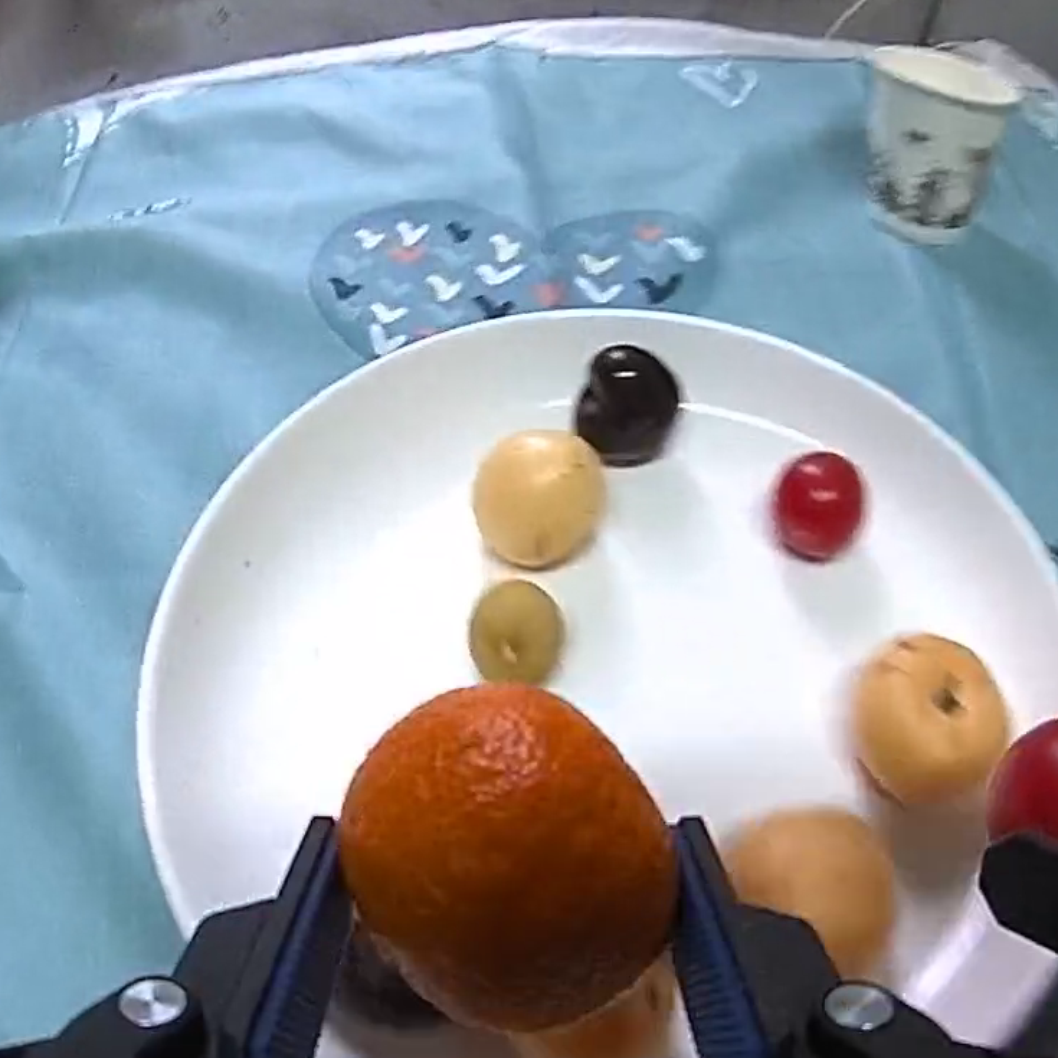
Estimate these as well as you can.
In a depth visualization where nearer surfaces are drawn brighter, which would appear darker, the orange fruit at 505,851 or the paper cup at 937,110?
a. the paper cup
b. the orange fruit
a
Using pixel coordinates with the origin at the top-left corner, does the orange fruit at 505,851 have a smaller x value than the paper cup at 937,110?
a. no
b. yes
b
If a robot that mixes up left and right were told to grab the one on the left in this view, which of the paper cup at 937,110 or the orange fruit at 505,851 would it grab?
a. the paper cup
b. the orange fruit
a
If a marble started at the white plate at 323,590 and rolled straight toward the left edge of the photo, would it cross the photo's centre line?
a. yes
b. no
b
